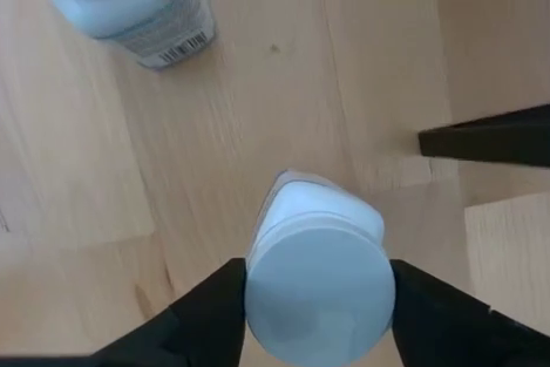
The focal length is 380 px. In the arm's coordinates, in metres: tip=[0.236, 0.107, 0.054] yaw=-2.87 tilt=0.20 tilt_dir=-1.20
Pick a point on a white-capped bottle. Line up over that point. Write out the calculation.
White-capped bottle: pixel (320, 298)
Spot straight below the gripper: (321, 276)
Error right in the picture ≈ -0.001 m
Error up in the picture ≈ 0.000 m
Picture right, in the arm's axes = (cos(yaw), sin(yaw)) = (cos(-2.87), sin(-2.87)) = (-0.963, -0.268)
Picture up, in the arm's axes = (-sin(yaw), cos(yaw)) = (0.268, -0.963)
Move = error right × picture right + error up × picture up = -0.001 × (-0.963, -0.268) + 0.000 × (0.268, -0.963) = (0.001, 0.000) m
Target = tip + move = (0.236, 0.107) + (0.001, 0.000) = (0.237, 0.107) m
Length of the move = √(0.001² + 0.000²) = 0.001 m
Lined up to begin with (within 0.02 m)? 0.001 < 0.02, so yes
